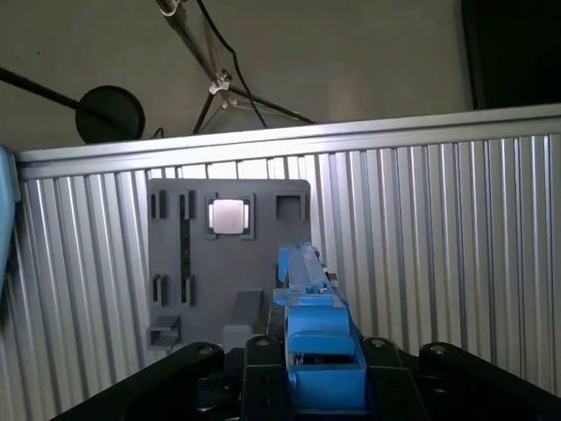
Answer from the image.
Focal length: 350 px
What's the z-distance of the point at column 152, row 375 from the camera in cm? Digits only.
9.5
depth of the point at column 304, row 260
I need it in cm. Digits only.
18.7
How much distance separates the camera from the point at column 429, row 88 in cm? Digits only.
125.5
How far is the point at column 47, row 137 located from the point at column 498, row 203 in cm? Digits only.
142.5
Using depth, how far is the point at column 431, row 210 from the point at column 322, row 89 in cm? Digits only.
91.7
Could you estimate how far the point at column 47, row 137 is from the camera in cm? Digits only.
126.3
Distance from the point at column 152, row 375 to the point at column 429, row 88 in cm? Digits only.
139.2
